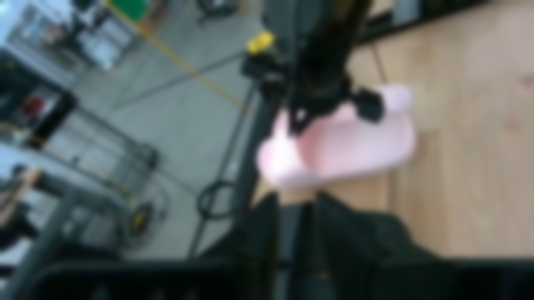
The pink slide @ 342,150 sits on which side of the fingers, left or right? Right.
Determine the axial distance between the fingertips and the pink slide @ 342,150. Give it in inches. About 12.1 in.
